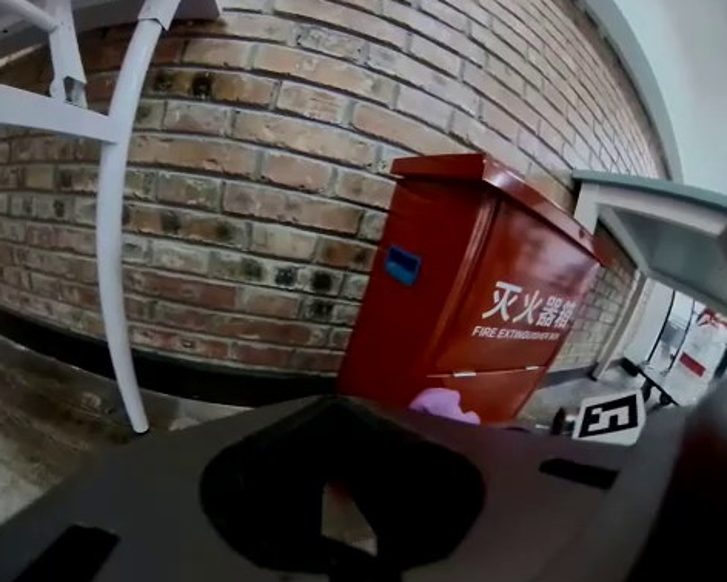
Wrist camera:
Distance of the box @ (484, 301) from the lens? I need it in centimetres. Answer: Depth: 23.0 cm.
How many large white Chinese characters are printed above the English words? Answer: Four characters
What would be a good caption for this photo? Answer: A red fire extinguisher box stands against a brick wall, seen from a gripper's camera.
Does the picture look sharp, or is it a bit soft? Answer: It looks a bit soft, and the wide-angle lens bends straight lines into curves.
